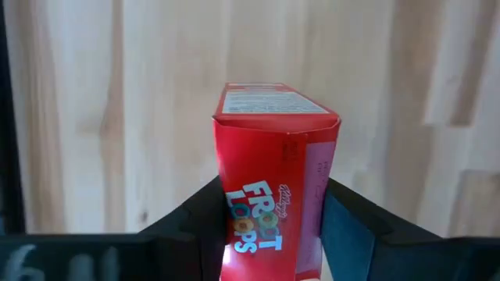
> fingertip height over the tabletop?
0.116 meters.
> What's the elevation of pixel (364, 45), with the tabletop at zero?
0.000 meters.
